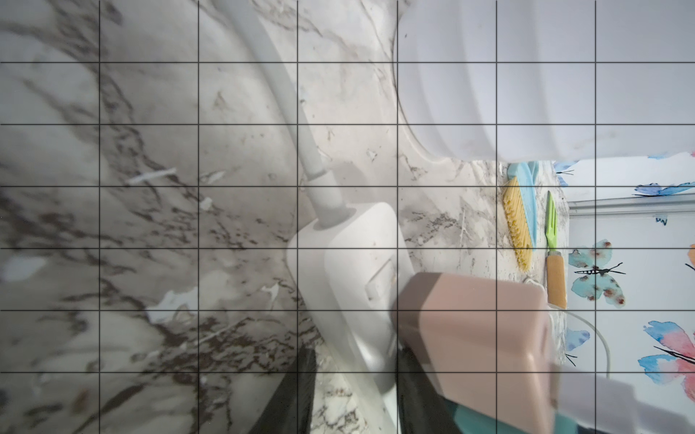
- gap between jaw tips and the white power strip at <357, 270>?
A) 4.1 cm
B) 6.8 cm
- A) 4.1 cm
